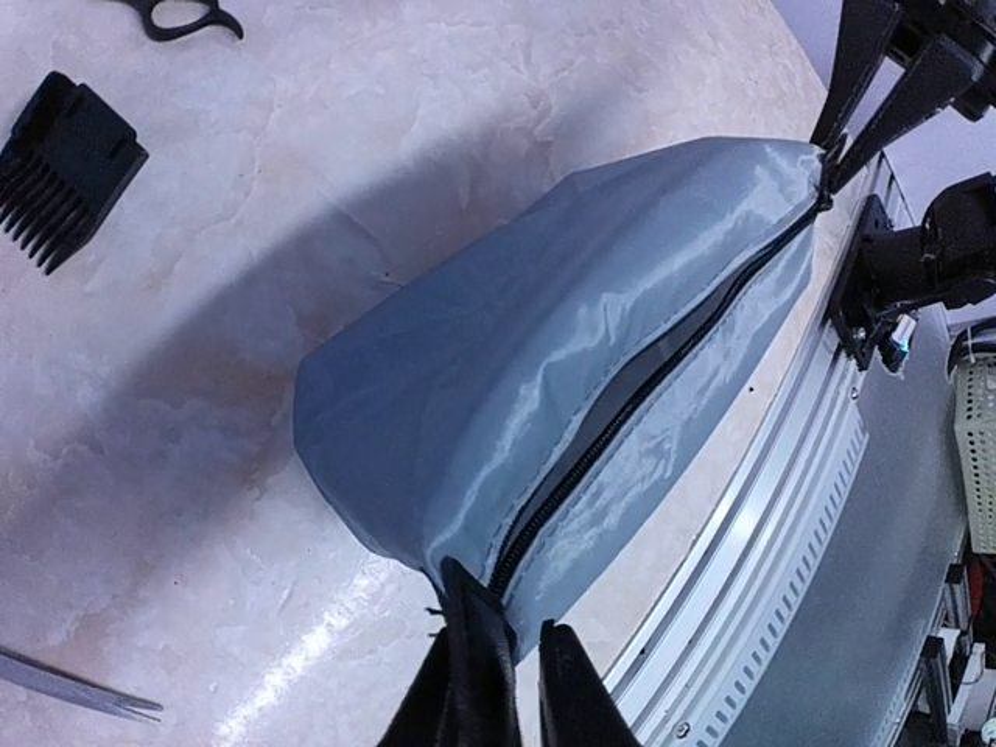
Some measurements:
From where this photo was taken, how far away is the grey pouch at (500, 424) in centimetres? 9.5 centimetres
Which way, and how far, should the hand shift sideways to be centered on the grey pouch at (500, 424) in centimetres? 0.1 centimetres left
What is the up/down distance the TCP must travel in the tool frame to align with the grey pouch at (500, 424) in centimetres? 3.7 centimetres up
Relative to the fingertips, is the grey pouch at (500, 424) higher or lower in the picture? higher
